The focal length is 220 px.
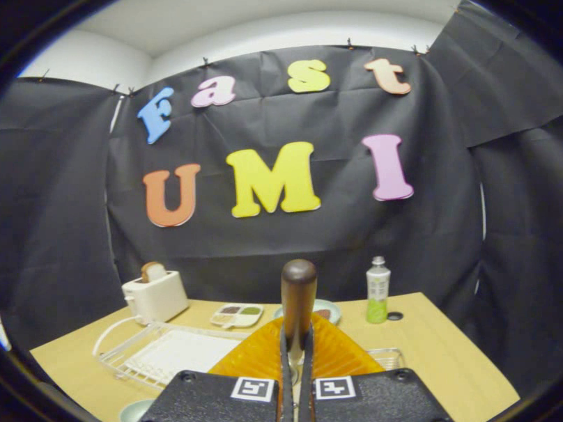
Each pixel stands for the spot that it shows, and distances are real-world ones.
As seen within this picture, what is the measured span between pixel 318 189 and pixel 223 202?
0.381m

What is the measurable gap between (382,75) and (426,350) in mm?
1197

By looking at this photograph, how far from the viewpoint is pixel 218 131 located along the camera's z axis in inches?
35.60

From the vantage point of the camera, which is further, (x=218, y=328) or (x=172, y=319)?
(x=172, y=319)

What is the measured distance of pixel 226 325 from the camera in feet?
1.834

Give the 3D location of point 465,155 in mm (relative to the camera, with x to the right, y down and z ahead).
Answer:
(758, -292, 677)

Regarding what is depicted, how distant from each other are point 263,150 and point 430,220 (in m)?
0.740

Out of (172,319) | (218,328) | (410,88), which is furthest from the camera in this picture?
(410,88)

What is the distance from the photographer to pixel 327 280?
32.19 inches

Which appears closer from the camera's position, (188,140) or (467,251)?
(467,251)

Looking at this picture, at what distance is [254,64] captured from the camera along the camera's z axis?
0.896 metres

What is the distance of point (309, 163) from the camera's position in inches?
33.56

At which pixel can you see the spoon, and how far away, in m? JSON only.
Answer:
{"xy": [297, 296], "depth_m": 0.081}

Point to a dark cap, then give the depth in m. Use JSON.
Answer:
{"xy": [394, 315], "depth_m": 0.492}

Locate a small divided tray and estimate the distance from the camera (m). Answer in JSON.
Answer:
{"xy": [237, 315], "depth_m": 0.635}

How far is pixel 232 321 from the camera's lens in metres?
0.591

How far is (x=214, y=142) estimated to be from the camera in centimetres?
90.5

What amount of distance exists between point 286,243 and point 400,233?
451 mm

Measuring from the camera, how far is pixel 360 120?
0.816 metres

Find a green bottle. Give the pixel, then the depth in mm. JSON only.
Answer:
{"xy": [378, 290], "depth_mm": 486}

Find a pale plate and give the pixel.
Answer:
[138, 412]

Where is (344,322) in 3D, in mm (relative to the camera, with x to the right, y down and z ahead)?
(168, 347, 522)
